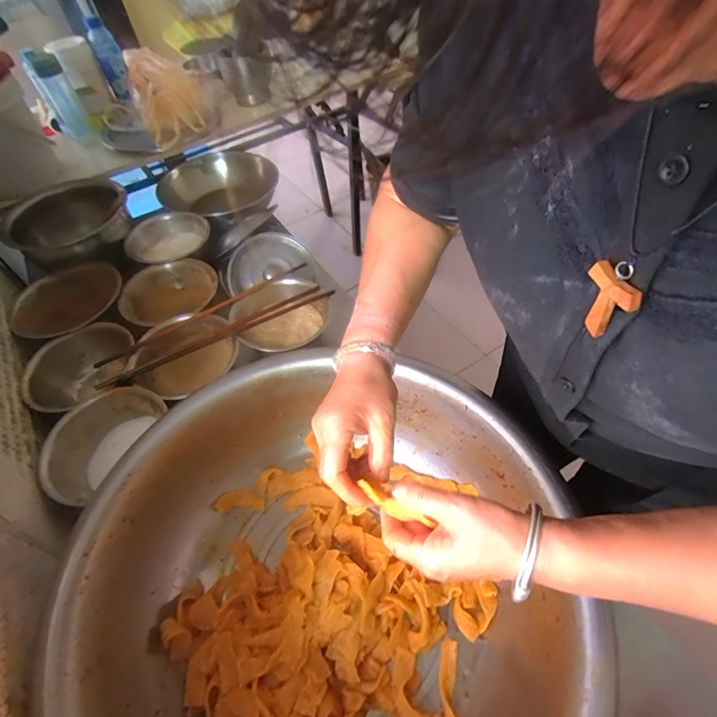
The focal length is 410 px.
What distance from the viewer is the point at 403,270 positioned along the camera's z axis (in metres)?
0.41

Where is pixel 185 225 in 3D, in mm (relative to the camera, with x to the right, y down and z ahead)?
(-409, -314, 965)

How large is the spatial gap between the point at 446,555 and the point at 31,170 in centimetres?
132.9

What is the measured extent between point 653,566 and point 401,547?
16.7 cm

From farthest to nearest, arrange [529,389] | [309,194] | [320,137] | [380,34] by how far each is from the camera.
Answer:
1. [309,194]
2. [320,137]
3. [380,34]
4. [529,389]

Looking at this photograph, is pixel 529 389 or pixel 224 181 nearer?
pixel 529 389

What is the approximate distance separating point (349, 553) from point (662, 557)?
0.39 metres

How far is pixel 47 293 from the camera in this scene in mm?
832

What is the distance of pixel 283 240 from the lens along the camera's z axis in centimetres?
86.3

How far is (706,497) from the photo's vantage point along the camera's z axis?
0.38 metres

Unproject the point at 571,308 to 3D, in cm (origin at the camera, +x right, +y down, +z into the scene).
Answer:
(12.9, -3.0, 24.7)

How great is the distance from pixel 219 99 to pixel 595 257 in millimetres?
1364

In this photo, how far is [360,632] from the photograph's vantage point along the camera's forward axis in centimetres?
48.8

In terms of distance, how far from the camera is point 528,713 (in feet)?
1.32

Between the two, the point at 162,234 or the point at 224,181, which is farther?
the point at 224,181

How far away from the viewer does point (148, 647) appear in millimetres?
487

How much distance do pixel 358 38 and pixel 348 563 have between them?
1.60m

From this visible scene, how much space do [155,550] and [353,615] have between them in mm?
266

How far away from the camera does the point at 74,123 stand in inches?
44.24

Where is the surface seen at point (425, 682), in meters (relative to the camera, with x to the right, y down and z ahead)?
(0.079, 0.385, 0.485)

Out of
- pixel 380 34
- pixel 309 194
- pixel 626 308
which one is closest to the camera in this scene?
pixel 626 308

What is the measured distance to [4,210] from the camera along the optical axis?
35.57 inches
